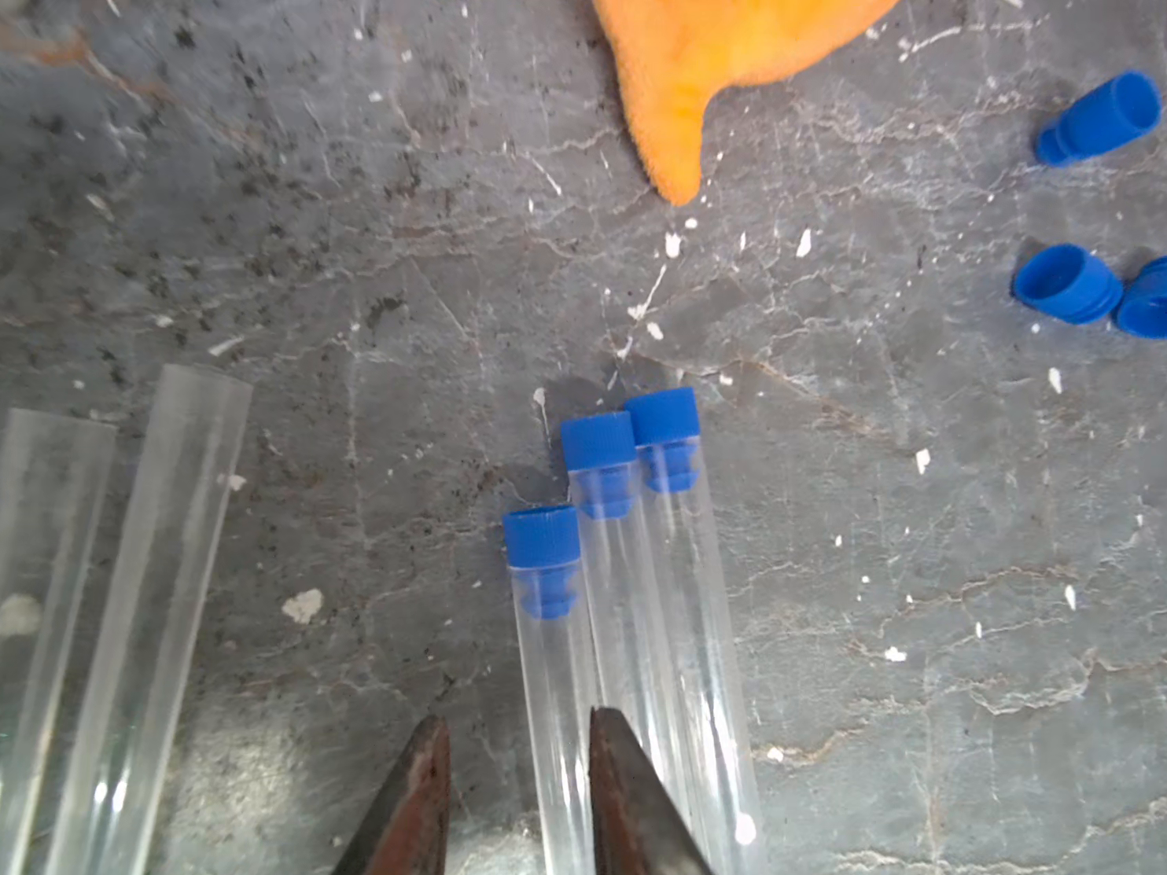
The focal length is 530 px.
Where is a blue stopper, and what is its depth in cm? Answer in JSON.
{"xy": [1115, 112], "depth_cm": 13.2}
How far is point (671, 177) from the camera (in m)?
0.121
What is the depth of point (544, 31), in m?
0.125
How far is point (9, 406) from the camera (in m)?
0.101
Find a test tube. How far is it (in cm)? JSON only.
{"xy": [182, 486], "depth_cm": 10.6}
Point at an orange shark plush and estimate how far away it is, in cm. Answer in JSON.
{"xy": [690, 47], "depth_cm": 11.1}
